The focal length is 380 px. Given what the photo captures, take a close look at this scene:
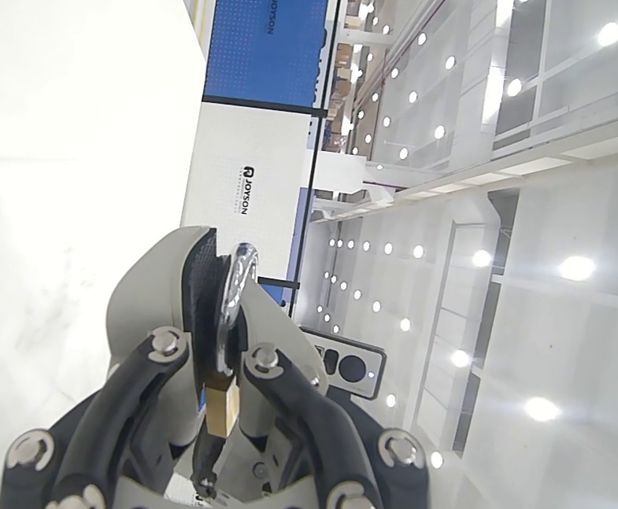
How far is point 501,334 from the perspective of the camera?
22.708 feet

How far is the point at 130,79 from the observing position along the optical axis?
0.339 metres

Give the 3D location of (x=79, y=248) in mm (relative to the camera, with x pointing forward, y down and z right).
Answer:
(287, -6, -193)

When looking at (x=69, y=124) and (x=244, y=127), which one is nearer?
(x=69, y=124)

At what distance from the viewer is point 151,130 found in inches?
16.65

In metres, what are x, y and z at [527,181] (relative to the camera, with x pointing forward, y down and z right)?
(6.939, -1.191, 3.534)

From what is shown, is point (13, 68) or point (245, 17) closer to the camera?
point (13, 68)

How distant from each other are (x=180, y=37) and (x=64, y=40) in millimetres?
290

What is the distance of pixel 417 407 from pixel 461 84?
604.5cm

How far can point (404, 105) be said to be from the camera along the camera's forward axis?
26.822 ft

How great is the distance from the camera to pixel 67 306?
282 mm

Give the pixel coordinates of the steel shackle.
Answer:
(237, 280)

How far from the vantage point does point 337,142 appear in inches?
336.41

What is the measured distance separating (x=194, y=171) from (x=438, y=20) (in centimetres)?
671.7

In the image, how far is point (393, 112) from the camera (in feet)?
27.638

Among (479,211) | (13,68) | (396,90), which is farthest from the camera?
(396,90)

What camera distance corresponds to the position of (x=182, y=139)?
1.916ft

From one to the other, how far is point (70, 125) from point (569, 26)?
7.289 m
